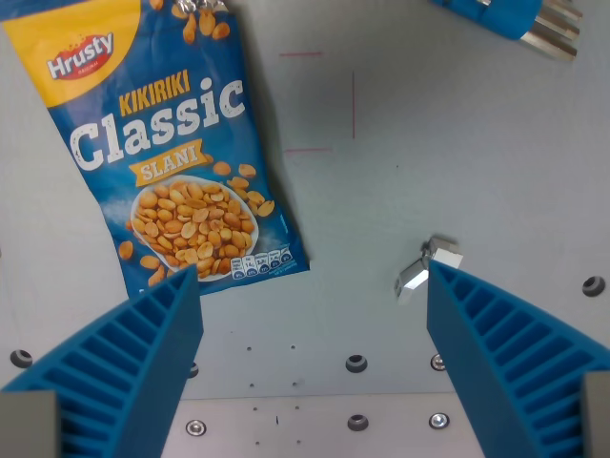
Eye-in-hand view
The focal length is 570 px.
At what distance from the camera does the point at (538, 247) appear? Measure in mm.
438 mm
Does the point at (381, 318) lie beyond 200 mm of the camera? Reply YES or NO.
YES
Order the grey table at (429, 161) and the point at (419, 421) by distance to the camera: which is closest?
The grey table at (429, 161)
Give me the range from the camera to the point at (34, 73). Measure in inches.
14.1 in
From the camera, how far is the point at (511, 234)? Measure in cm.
43.4 cm
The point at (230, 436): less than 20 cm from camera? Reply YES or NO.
NO
